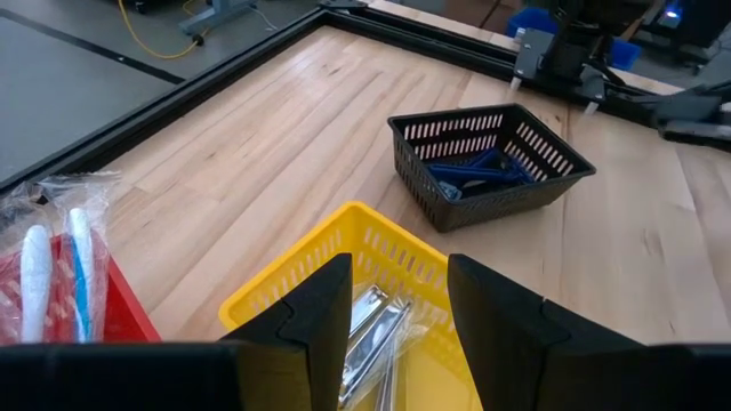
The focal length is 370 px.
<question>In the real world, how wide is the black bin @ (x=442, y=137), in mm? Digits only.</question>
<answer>159</answer>
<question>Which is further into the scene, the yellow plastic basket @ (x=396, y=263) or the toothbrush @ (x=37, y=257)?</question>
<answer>yellow plastic basket</answer>
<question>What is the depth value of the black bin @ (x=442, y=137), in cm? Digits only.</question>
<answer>36.3</answer>
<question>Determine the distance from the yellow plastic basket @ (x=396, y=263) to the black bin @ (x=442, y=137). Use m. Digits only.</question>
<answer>0.168</answer>
